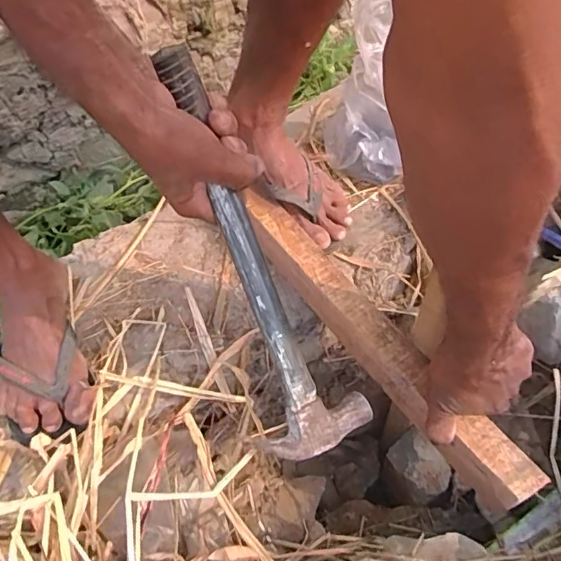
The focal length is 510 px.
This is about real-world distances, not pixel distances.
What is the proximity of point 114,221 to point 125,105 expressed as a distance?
0.781m

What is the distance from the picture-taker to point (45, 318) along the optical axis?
0.561 m

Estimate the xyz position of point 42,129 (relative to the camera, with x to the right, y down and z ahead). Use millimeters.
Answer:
(-586, -373, 1248)

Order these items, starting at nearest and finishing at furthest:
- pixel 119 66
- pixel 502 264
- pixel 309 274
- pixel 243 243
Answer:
pixel 502 264 → pixel 119 66 → pixel 243 243 → pixel 309 274

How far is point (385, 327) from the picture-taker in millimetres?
542

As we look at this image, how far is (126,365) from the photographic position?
590mm

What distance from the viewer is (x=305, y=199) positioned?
2.159 feet

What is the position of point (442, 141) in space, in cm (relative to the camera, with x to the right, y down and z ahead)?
(7.7, -6.6, 24.0)

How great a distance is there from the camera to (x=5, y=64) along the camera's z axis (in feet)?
3.647

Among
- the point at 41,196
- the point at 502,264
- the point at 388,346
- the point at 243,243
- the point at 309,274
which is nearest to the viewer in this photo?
the point at 502,264

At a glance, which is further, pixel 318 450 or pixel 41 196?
pixel 41 196

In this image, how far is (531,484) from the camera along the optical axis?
17.62 inches

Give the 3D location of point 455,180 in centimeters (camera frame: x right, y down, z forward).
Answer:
(8.8, -5.0, 25.4)

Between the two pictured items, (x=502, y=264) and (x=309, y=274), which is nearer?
(x=502, y=264)

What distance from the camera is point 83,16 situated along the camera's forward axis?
1.078ft

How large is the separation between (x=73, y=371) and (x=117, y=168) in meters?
1.021

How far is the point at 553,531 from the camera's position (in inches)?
18.24

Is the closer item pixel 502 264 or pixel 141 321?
pixel 502 264

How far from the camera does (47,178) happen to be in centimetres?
133.9

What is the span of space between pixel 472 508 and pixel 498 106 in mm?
522

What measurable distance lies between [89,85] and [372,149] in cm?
44.1

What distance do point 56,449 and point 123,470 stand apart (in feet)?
0.218

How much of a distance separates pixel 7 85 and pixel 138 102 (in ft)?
3.258
